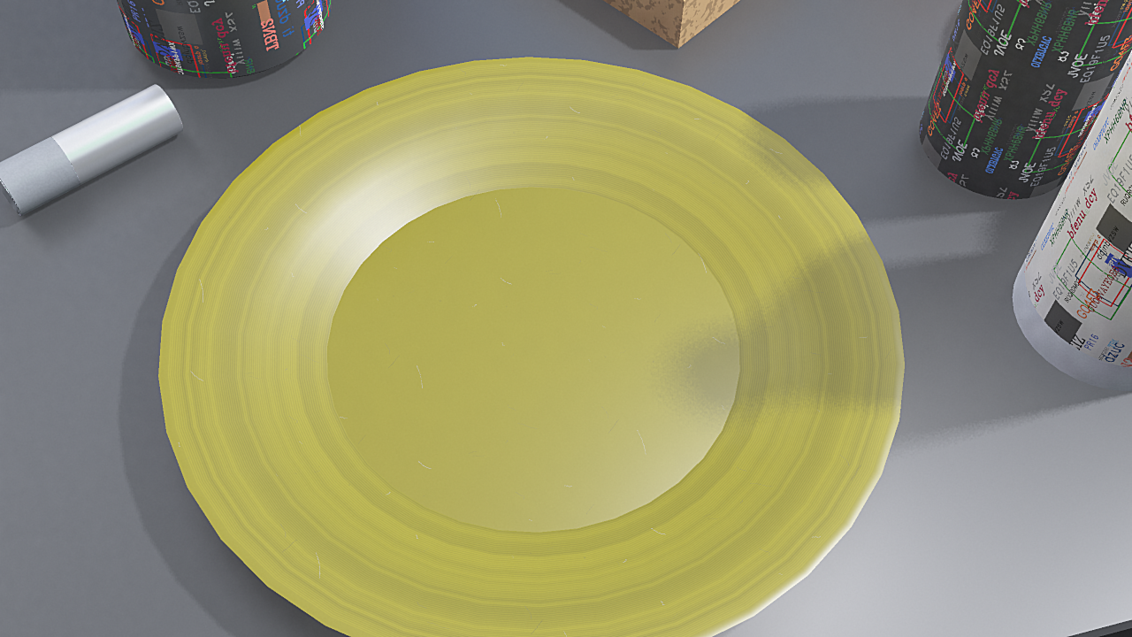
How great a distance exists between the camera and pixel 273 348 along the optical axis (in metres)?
0.45

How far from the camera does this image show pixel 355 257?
48.1 cm

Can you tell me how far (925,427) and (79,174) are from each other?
32.7cm

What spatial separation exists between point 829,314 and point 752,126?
87mm

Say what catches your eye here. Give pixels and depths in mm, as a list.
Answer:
- plate (531, 358): 459 mm

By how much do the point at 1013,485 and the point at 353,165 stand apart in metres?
0.27

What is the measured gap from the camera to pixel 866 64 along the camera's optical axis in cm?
55.3

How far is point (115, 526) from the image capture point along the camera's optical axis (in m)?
0.42

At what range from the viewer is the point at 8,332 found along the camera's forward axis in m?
0.47

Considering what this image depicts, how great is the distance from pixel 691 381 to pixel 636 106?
0.12m

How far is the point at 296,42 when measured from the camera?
536mm

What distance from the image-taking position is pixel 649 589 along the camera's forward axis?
39.9 cm

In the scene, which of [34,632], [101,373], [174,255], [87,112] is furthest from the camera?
[87,112]

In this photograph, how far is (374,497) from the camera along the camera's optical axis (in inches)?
16.67

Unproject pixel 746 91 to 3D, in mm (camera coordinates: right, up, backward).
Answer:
(76, 95, -542)

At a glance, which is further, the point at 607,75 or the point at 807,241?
the point at 607,75

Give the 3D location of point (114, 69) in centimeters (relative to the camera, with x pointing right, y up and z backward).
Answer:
(-18.9, 10.4, -54.2)

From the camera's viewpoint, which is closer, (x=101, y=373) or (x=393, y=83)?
(x=101, y=373)
